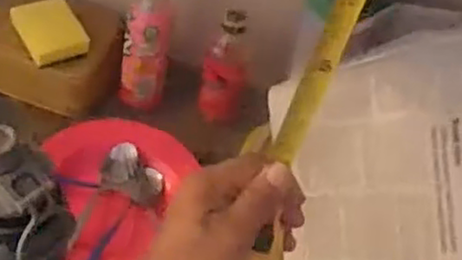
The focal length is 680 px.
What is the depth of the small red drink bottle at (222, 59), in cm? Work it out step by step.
Edges: (233, 8), (216, 125)
Actual size ≈ 15.3 cm
Apparent size = sqrt((233 - 216)^2 + (125 - 8)^2) = 118 px
Depth = focal length * actual size / apparent size = 680 * 15.3 / 118 = 88.2 cm
